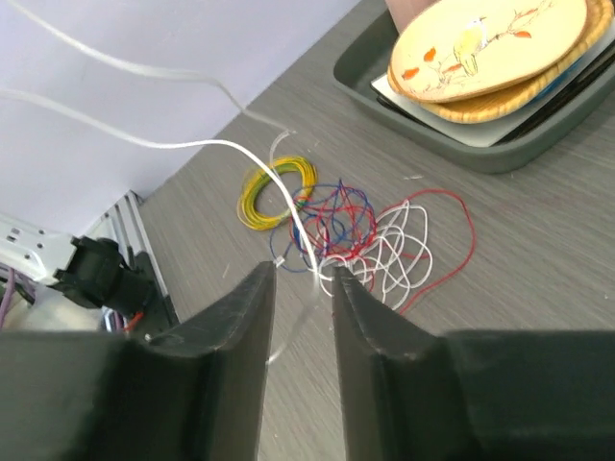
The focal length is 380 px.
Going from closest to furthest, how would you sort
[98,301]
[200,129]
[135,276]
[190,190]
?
[98,301]
[135,276]
[190,190]
[200,129]

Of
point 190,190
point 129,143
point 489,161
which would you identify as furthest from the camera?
point 129,143

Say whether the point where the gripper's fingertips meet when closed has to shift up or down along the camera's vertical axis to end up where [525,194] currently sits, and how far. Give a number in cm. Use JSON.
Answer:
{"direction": "up", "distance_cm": 5.5}

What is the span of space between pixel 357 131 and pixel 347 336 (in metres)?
0.511

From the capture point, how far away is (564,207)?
1.205 ft

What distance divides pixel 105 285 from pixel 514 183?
0.524 metres

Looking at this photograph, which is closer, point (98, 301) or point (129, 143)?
point (98, 301)

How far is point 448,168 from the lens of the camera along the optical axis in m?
0.456

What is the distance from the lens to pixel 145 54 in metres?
0.684

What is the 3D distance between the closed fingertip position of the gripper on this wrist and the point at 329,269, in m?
0.320

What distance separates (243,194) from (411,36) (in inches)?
12.78

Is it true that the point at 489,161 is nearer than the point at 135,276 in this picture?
Yes

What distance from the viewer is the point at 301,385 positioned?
407mm

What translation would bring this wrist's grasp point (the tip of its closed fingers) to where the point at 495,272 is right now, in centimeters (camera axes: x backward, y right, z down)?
(-21.9, 18.6, 2.4)

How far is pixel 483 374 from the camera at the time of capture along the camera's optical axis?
0.106 ft

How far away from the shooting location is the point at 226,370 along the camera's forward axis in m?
0.062

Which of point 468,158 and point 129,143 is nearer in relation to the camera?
point 468,158

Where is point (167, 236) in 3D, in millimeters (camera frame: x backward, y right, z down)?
(-667, -251, 12)

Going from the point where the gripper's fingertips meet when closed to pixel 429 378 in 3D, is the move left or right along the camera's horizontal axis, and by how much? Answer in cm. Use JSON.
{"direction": "right", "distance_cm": 1.6}

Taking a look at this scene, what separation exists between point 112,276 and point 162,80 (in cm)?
40.9

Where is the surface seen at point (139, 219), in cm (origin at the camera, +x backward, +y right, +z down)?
(-74.2, -33.5, -2.1)

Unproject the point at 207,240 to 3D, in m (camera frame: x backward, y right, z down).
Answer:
(-0.609, -0.165, 0.017)

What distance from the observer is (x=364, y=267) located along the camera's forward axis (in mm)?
444

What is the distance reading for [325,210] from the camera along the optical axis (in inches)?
20.36

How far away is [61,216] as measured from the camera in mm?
773

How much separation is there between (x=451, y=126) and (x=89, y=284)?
0.495 metres

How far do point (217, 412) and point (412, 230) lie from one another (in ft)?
1.315
